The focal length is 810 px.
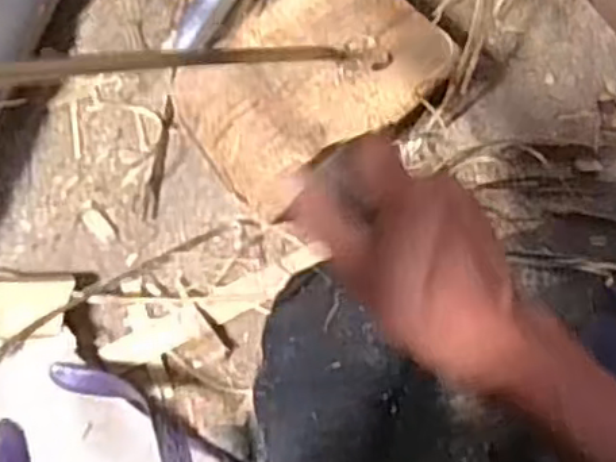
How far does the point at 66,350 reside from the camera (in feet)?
1.972

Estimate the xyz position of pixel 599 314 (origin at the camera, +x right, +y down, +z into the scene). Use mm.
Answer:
(196, 58, 526)

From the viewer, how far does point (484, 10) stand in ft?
1.672

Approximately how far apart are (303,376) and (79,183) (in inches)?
8.01

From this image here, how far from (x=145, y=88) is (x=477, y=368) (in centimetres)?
33.9

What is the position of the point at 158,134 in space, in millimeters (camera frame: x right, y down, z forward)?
(-97, -69, 602)

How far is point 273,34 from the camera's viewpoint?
54.5 cm

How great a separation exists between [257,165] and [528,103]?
0.193m

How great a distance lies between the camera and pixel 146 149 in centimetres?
60.1

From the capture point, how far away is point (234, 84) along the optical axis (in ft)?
1.791

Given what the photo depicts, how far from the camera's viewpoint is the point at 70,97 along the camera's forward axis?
1.984 ft

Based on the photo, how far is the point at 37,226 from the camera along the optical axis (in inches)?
24.11

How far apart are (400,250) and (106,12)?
319mm

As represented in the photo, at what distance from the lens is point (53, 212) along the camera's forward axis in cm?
61.1

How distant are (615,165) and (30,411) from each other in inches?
16.63

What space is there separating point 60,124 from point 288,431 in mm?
259

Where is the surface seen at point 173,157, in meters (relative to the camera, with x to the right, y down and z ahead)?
(-0.086, -0.053, 0.601)

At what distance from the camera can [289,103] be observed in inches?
21.36
